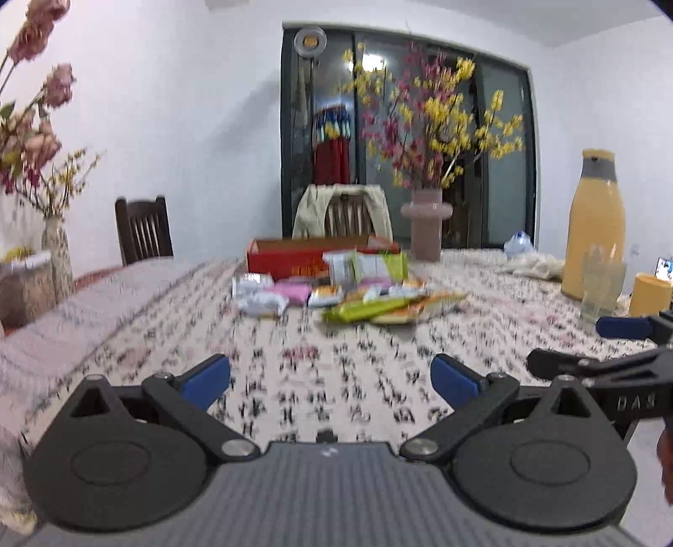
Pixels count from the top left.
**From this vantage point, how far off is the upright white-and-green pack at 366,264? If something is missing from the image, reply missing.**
approximately 56.2 centimeters

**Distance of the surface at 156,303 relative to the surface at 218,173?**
approximately 171.9 centimeters

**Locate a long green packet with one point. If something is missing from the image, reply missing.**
370,308

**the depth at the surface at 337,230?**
approximately 161.7 centimeters

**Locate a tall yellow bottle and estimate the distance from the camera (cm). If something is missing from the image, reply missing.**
596,223, 43.2 centimeters

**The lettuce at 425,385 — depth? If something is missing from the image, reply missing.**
missing

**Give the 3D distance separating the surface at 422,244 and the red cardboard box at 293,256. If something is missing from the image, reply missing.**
approximately 39.5 centimeters

